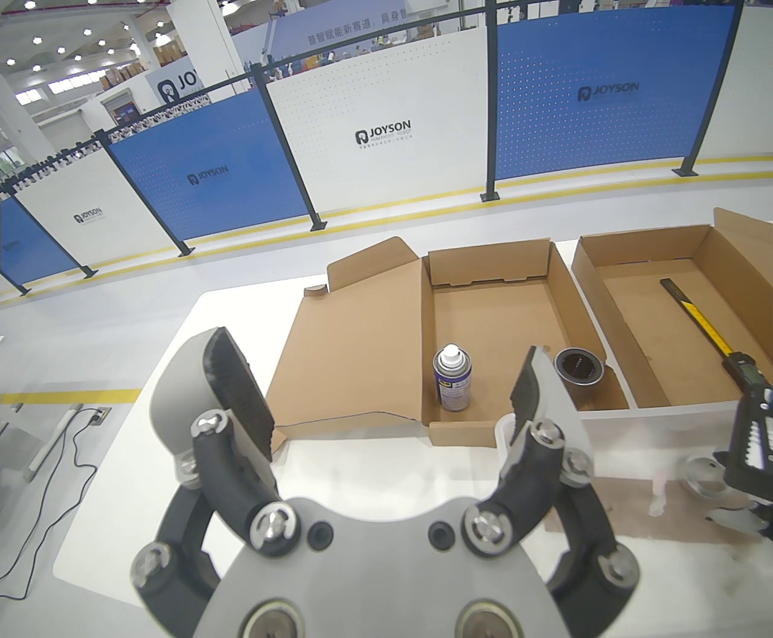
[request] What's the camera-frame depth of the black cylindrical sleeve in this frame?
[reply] The estimated depth of the black cylindrical sleeve from the camera is 331 mm.
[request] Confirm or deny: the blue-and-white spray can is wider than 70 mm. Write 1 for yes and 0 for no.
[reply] 0
